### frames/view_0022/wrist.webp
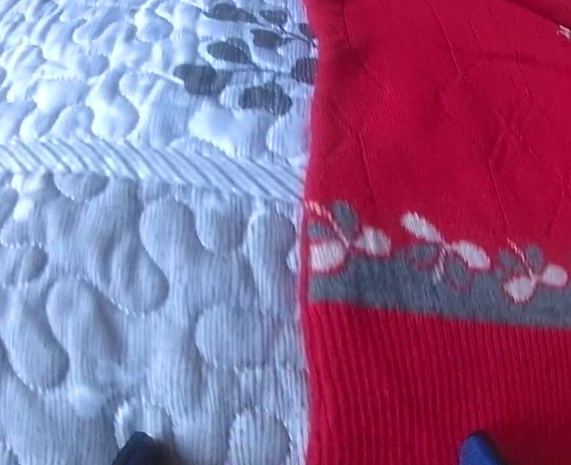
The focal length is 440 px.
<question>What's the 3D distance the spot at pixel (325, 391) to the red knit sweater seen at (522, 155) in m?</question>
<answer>0.139</answer>
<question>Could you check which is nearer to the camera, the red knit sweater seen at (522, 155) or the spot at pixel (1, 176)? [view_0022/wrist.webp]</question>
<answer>spot at pixel (1, 176)</answer>
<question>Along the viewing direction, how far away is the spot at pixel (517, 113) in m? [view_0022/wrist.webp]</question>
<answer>0.190</answer>
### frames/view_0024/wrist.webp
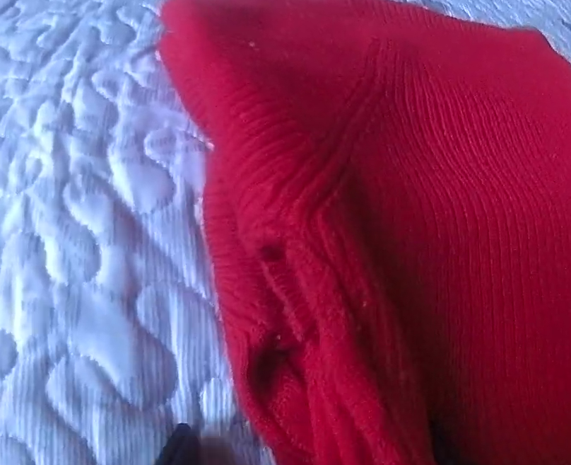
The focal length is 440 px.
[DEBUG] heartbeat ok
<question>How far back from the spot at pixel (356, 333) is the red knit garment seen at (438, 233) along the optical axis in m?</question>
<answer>0.032</answer>
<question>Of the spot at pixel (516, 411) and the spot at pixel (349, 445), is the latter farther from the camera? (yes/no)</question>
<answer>no</answer>
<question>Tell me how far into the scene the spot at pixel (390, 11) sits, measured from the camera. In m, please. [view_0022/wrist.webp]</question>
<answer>0.223</answer>
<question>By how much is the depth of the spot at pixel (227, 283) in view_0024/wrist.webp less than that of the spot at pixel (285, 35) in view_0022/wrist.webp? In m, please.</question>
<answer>0.083</answer>
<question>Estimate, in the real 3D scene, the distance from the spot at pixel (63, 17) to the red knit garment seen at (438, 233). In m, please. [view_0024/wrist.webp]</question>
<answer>0.226</answer>
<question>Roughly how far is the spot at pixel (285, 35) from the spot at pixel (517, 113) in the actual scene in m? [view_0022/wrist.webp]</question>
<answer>0.121</answer>
